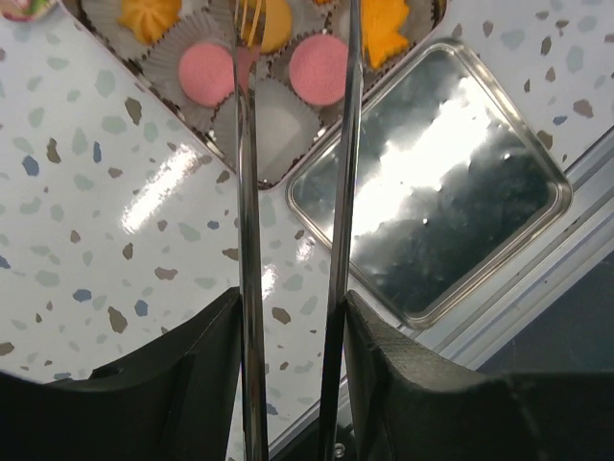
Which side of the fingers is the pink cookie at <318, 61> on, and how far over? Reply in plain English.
Roughly 0.5 inches to the right.
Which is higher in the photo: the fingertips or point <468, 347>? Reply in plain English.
The fingertips are higher in the photo.
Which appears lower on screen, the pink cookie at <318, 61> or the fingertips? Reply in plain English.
In the camera image, the fingertips appear lower than the pink cookie at <318, 61>.
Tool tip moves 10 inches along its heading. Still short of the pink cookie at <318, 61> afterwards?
no
